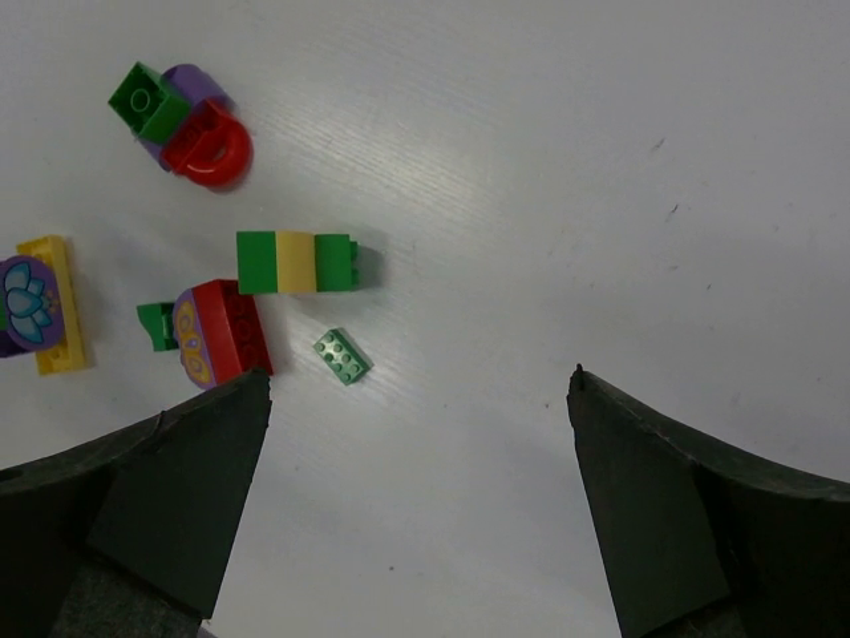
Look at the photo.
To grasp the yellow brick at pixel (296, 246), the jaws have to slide left.
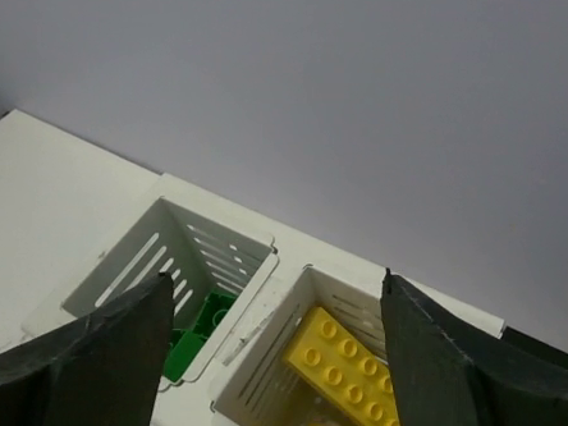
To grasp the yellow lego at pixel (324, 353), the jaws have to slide right.
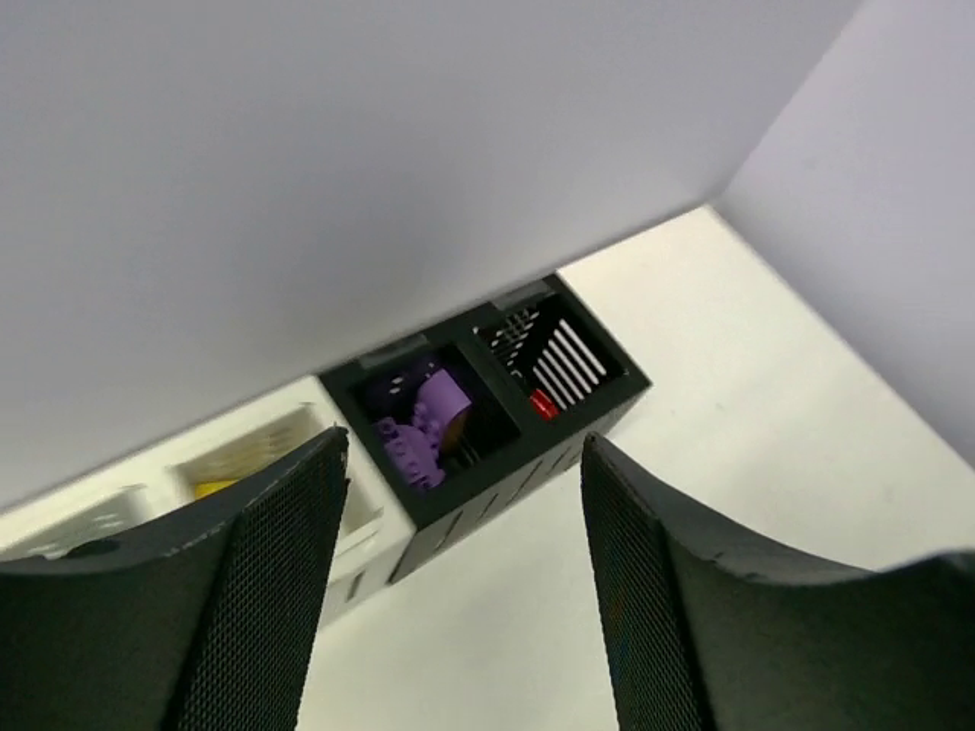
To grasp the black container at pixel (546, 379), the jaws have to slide right.
